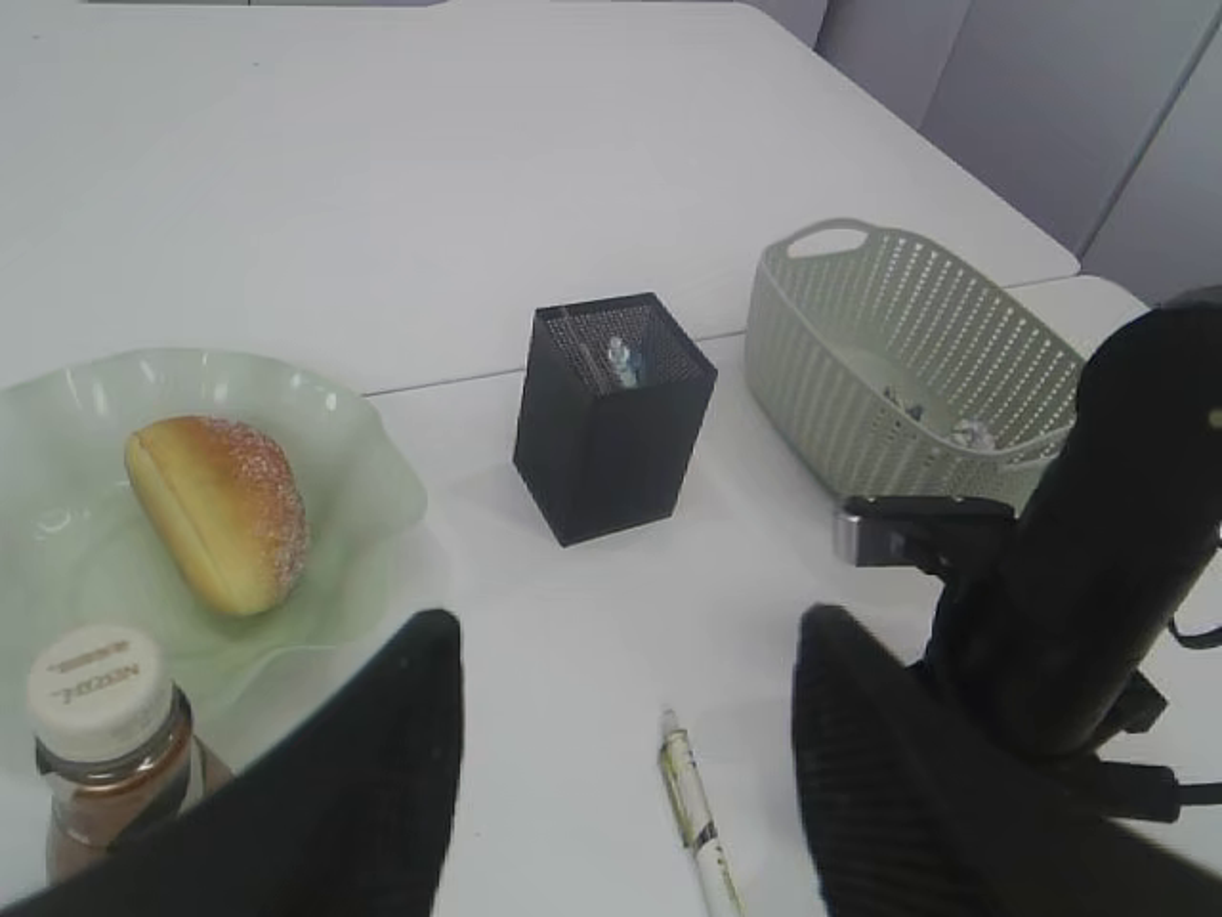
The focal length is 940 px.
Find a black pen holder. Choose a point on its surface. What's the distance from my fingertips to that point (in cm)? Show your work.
Where the fingertips would meet: pixel (630, 672), depth ≈ 12.0 cm
Black pen holder: pixel (617, 390), depth ≈ 43.9 cm
Ahead = object depth - fingertip depth = 43.9 - 12.0 = 31.9 cm
Right of the fingertips ≈ 0.0 cm
Down from the fingertips ≈ -4.8 cm
Straight-line distance = √(ahead² + right² + down²) = √(31.9² + 0.0² + (-4.8)²) = 32.3 cm
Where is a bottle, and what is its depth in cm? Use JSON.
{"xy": [125, 765], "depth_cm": 24.2}
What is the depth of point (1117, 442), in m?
0.30
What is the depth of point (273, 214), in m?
0.69
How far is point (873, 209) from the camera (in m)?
0.86
